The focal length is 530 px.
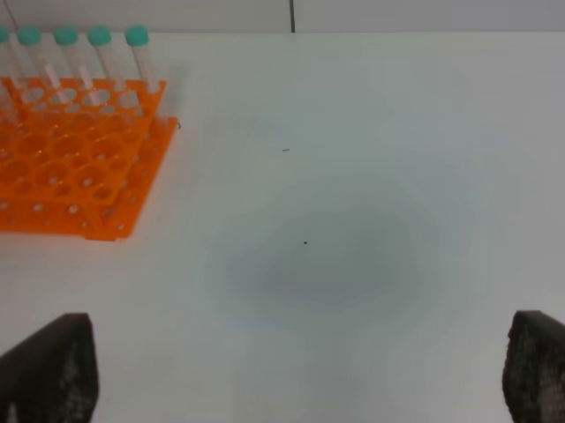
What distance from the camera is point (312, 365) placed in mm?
396

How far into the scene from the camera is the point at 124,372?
15.88 inches

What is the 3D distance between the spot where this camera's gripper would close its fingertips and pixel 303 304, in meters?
0.313

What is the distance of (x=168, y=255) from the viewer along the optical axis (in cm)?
47.1

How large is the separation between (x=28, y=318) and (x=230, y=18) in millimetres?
435

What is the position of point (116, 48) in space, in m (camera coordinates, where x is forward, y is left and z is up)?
(0.681, 0.208, 0.211)

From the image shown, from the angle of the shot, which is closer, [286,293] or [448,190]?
[286,293]

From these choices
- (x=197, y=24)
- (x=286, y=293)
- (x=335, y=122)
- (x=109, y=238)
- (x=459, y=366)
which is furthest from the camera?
(x=197, y=24)

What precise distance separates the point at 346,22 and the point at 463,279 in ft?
1.241

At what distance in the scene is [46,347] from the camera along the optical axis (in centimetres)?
9.7

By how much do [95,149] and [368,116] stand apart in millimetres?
280

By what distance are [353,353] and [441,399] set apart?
0.068 metres

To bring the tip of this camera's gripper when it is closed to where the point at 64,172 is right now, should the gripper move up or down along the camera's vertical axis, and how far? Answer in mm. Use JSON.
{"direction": "up", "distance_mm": 69}

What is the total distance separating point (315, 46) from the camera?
663 millimetres

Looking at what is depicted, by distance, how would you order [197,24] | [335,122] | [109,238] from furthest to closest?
1. [197,24]
2. [335,122]
3. [109,238]

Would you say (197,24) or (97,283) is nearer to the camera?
(97,283)

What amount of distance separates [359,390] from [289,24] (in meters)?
0.472

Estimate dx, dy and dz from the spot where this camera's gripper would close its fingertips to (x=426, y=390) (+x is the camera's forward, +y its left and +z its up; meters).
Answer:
(0.259, -0.099, -0.094)

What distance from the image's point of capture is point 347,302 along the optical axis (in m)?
0.428

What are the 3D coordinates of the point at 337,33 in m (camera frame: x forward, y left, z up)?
(0.677, -0.072, 0.229)

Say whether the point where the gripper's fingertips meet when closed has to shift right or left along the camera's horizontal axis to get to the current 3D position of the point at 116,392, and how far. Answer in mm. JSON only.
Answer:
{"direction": "left", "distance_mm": 125}

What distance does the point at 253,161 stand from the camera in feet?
1.771

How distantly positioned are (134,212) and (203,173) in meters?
0.082

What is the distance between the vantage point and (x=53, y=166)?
1.575ft

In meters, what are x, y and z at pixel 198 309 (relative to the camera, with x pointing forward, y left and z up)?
(0.433, 0.067, -0.077)

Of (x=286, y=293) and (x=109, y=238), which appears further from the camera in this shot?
(x=109, y=238)

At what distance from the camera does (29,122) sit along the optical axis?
1.696 feet
